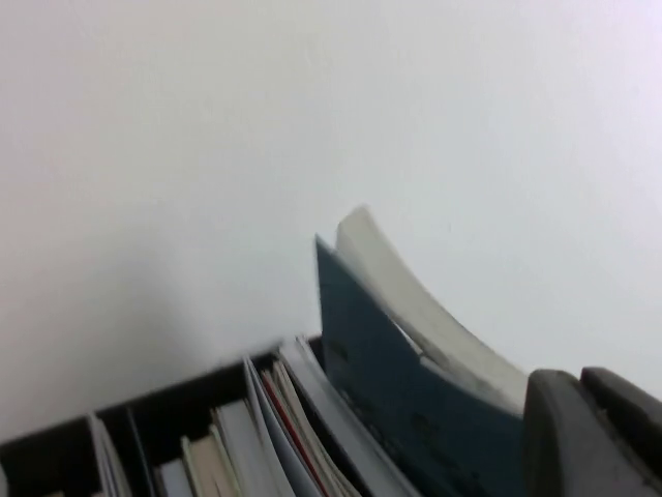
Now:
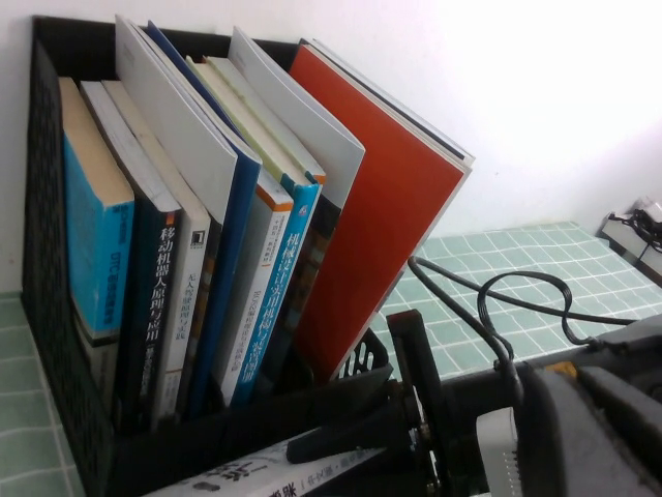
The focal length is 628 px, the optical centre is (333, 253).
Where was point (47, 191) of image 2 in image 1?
out of view
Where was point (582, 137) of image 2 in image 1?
out of view
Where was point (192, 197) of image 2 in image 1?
out of view
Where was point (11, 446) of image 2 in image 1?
out of view
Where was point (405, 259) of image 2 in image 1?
out of view
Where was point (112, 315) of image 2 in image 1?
out of view
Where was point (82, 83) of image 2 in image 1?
out of view
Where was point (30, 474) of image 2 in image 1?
out of view
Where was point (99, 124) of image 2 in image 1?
out of view
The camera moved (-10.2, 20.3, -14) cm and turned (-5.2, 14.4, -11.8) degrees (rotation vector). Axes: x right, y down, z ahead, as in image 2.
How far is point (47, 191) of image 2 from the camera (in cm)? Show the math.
Match in image 1: out of view, so can't triangulate
Estimated depth ~ 46.5 cm
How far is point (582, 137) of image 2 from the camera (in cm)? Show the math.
Match in image 1: out of view, so can't triangulate
Estimated depth ~ 98.4 cm
